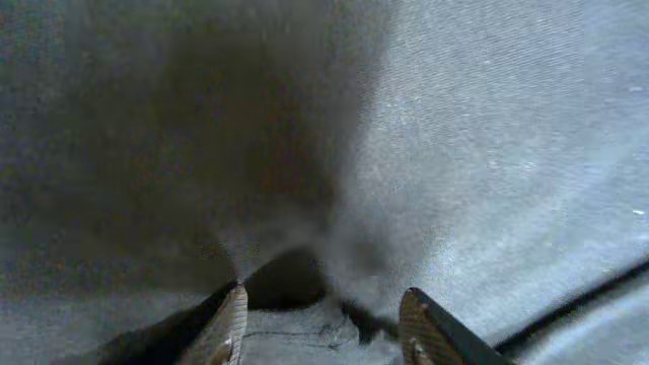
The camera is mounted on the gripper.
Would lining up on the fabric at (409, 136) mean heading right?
yes
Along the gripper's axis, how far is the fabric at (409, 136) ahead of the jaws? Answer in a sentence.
The forward offset of the fabric at (409, 136) from the gripper's fingertips along the gripper's axis is 1.8 cm.
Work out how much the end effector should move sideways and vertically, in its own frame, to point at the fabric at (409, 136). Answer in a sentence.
To center the fabric at (409, 136) on the tool axis, the gripper moves 2.4 cm to the right and 4.3 cm up.
